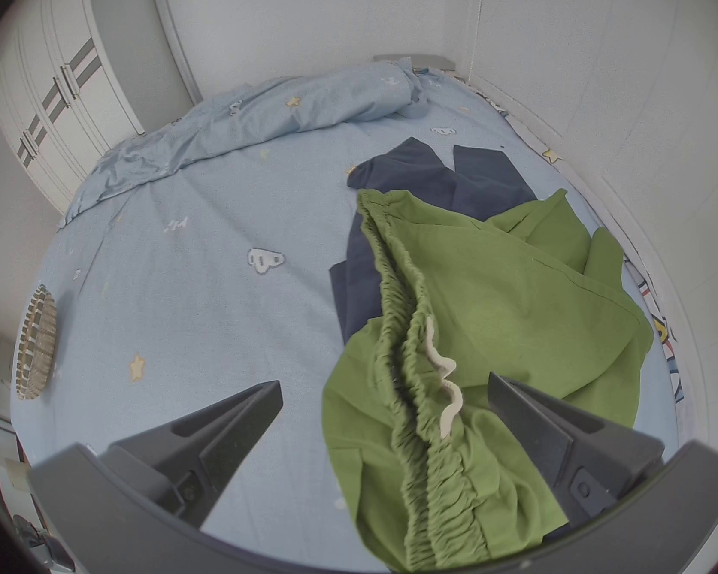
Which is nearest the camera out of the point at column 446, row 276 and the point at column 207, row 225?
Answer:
the point at column 446, row 276
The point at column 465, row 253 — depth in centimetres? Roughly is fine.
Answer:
17 centimeters
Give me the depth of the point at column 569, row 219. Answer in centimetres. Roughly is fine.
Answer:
21 centimeters
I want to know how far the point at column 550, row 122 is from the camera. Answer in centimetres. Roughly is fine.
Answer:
30 centimeters
